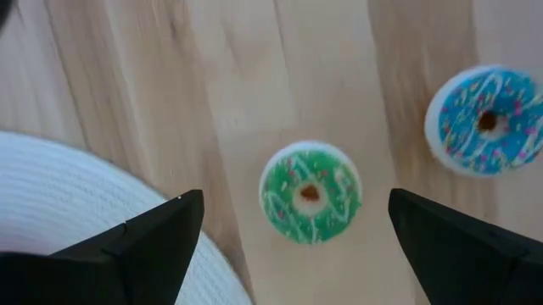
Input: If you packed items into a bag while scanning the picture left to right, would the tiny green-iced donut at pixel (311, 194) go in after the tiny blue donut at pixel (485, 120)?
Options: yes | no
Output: no
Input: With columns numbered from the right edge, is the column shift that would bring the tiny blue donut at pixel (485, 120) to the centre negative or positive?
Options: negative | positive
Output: positive
